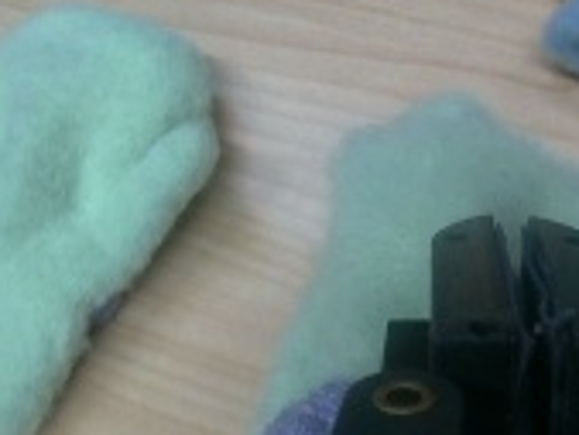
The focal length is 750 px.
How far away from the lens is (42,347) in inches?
7.10

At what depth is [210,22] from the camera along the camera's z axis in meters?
0.242

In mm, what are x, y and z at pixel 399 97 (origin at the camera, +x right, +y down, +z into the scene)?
(31, -34, 210)

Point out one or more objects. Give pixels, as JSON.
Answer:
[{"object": "green mitten", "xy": [464, 203]}]

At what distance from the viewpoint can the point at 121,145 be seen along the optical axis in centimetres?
19.7

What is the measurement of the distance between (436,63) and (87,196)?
0.100 metres

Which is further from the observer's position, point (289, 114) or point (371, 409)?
point (289, 114)

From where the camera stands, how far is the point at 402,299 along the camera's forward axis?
17.1cm

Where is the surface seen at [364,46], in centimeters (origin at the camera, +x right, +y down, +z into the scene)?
(2.3, -5.0, 22.2)

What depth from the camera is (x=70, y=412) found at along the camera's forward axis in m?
0.191

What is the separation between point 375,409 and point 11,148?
0.160 metres

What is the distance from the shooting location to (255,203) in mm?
206

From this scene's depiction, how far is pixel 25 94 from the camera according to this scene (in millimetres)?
213

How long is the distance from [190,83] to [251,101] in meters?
0.025

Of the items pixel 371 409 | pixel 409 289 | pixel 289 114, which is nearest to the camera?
pixel 371 409

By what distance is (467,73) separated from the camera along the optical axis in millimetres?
208

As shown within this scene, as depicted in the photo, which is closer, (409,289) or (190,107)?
(409,289)
